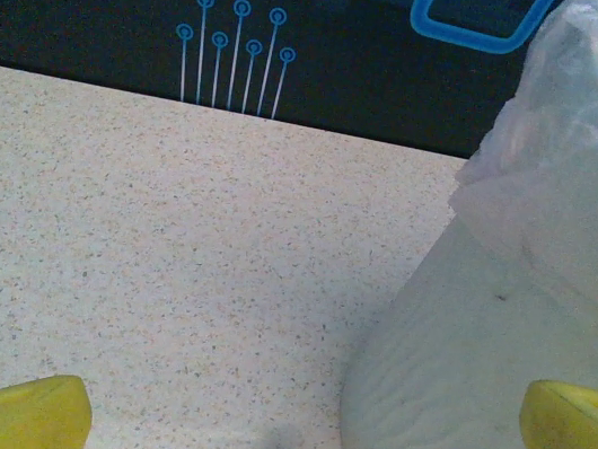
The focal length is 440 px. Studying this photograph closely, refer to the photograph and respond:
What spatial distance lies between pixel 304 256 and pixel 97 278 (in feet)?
0.616

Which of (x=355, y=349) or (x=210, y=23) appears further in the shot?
(x=210, y=23)

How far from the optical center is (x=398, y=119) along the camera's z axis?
54.9 cm

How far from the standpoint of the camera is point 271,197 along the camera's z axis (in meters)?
0.468

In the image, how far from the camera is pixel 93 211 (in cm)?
40.7

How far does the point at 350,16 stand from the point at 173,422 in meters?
0.408

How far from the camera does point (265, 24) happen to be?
1.504ft

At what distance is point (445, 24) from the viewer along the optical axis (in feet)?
1.499

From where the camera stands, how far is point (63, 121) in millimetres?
464

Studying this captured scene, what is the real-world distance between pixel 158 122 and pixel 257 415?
333 mm

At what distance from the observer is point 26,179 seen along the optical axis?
0.410 m

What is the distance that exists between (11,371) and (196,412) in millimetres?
137

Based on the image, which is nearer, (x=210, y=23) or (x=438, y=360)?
(x=438, y=360)

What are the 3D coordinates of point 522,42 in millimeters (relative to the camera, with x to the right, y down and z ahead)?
(238, -193, 470)

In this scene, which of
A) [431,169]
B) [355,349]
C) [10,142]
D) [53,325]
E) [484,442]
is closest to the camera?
[484,442]

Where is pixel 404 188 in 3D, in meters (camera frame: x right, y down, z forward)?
(0.126, -0.042, 0.526)

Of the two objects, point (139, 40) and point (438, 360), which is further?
point (139, 40)

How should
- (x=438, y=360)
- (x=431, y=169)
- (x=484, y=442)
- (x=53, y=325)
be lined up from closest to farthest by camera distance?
(x=484, y=442)
(x=438, y=360)
(x=53, y=325)
(x=431, y=169)

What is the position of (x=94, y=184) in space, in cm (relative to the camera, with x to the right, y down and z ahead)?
(-19.9, -3.9, 42.6)

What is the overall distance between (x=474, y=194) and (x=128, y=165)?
372mm

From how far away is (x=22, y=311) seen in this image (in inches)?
13.31

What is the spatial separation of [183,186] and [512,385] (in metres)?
0.356

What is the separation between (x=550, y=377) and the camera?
16.1 cm
